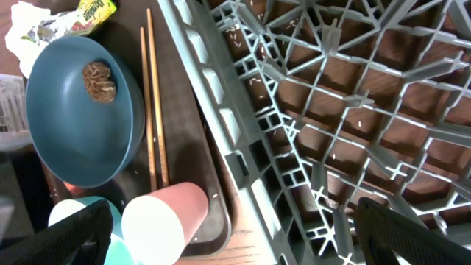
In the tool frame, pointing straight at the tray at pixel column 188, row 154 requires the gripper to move down.
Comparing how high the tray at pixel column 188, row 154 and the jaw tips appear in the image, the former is higher.
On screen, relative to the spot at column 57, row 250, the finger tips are higher.
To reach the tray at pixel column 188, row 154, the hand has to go left.
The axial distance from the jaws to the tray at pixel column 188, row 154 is 204 mm.
